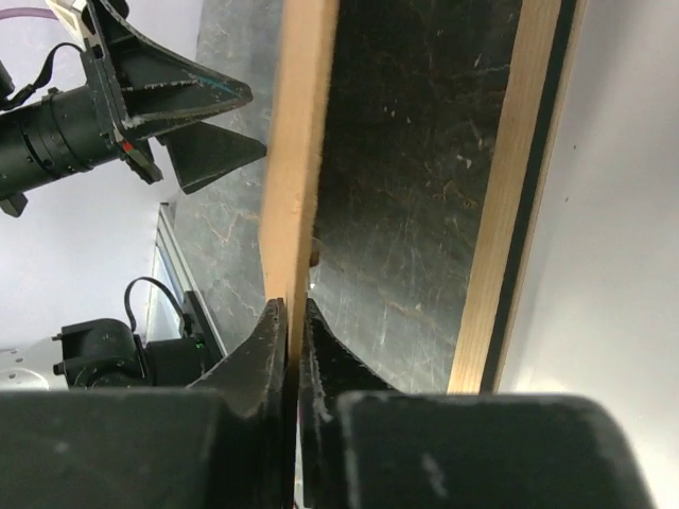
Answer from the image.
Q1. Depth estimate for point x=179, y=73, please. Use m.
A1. About 0.285 metres

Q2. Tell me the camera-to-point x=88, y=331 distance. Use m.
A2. About 0.443 metres

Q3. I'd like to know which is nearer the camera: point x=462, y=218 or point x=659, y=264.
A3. Point x=659, y=264

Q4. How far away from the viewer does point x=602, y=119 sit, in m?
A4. About 0.161 metres

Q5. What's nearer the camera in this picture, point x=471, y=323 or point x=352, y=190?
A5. Point x=471, y=323

